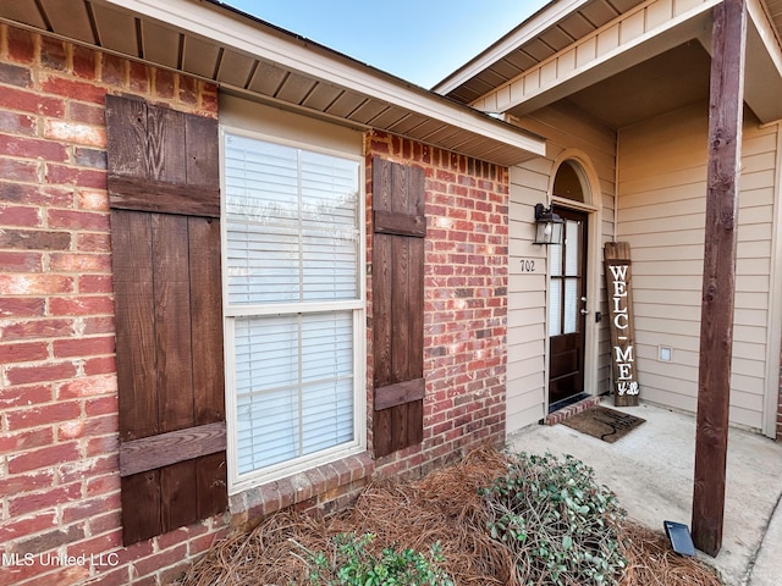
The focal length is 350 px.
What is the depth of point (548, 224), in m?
2.842
